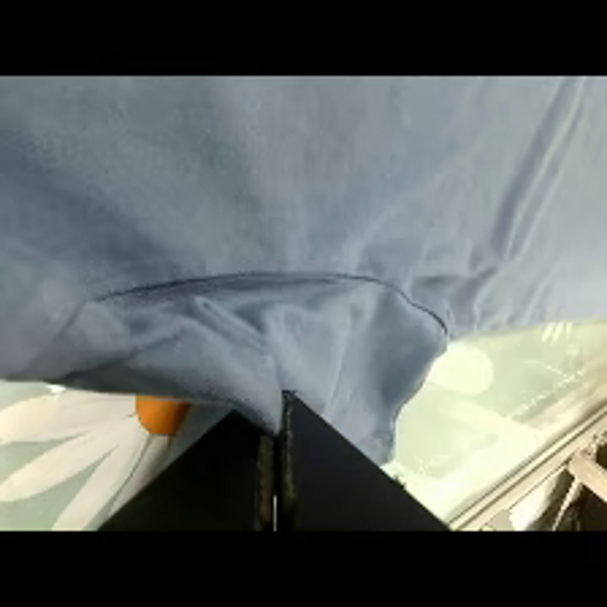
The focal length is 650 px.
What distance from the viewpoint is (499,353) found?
1.264 ft

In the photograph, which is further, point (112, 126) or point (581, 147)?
point (581, 147)

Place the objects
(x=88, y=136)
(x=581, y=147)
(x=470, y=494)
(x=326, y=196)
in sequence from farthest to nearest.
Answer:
(x=470, y=494), (x=581, y=147), (x=326, y=196), (x=88, y=136)

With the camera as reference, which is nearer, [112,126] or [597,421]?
[112,126]

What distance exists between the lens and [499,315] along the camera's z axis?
33.7 cm

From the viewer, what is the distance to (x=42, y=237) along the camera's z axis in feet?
0.482

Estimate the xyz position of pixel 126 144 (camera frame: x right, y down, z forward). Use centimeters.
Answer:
(-3.6, -3.9, 15.0)

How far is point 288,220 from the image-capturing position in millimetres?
198

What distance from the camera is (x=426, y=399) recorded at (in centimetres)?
33.9

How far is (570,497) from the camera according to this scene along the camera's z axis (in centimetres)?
60.3

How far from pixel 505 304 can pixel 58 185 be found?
0.837ft

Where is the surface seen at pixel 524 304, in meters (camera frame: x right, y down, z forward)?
(0.131, -0.005, 0.354)

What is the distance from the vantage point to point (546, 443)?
1.762ft

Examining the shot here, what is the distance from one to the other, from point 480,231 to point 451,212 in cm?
2.8

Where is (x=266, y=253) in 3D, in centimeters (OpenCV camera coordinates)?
(-0.5, -1.8, 19.6)

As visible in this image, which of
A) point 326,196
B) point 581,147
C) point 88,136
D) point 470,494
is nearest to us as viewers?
point 88,136

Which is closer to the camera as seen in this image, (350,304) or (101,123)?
(101,123)

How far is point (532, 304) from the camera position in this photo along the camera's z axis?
362mm

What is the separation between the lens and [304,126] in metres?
0.186

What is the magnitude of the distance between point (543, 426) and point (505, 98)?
1.073ft

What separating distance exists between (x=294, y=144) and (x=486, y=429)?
0.295 m

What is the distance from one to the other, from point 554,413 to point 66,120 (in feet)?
1.561

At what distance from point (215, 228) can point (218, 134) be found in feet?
0.086
